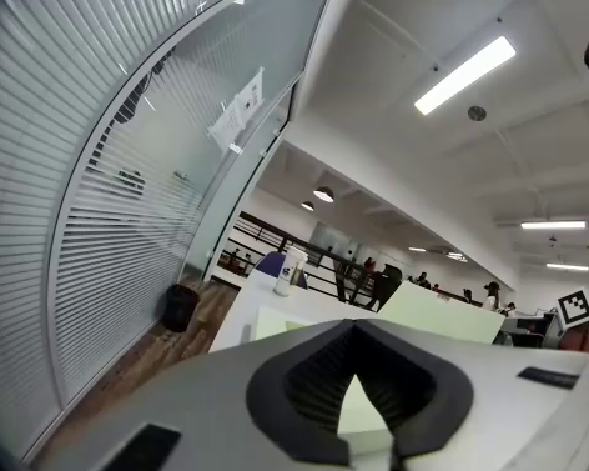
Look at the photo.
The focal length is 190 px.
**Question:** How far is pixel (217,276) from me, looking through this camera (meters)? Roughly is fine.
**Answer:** 2.5 meters.

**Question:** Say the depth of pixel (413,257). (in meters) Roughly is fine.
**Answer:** 4.1 meters.

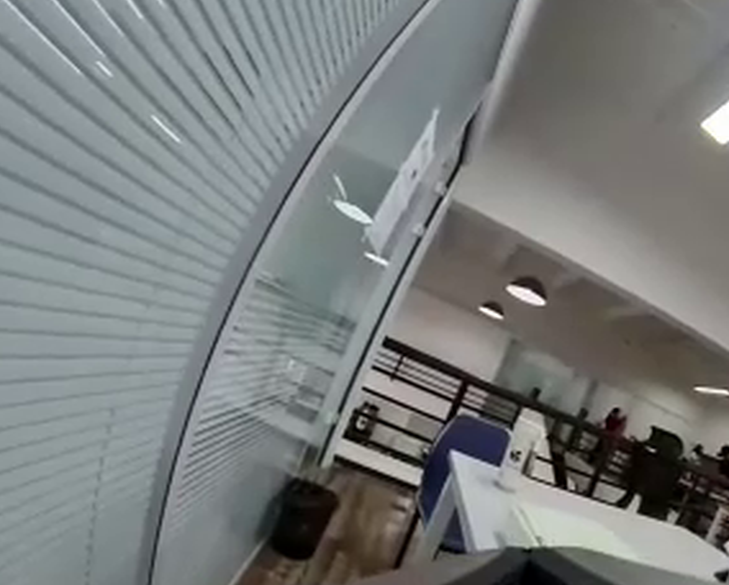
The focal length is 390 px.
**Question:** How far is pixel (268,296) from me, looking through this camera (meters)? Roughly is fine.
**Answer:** 0.8 meters.

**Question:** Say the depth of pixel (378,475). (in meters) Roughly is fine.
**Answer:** 2.6 meters.

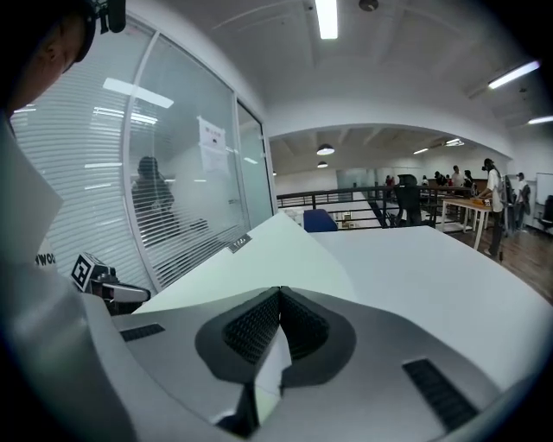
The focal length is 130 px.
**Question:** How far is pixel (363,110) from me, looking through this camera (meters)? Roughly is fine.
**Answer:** 1.6 meters.

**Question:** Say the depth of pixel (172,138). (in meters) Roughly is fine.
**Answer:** 0.6 meters.

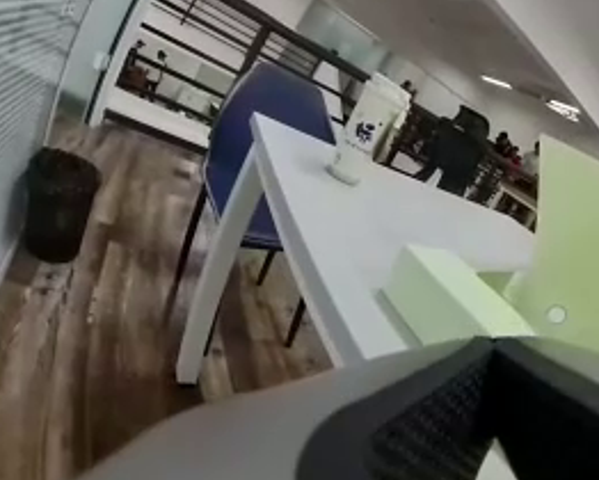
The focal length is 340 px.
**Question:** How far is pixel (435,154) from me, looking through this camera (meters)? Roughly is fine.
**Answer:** 2.3 meters.

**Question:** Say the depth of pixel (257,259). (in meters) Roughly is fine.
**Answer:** 1.7 meters.

